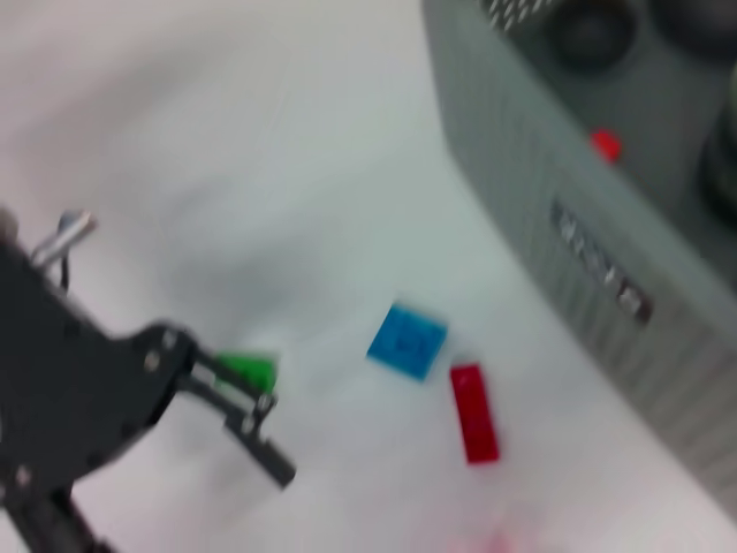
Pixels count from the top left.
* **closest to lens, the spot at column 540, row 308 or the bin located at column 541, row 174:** The bin located at column 541, row 174
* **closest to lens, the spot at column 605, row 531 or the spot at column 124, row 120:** The spot at column 605, row 531
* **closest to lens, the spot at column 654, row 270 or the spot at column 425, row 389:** The spot at column 654, row 270
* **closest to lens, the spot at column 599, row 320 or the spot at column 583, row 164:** The spot at column 583, row 164
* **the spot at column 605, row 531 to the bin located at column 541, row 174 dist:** 17.0cm
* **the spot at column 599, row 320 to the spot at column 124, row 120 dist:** 32.8cm
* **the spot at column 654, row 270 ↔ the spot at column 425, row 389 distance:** 16.3cm
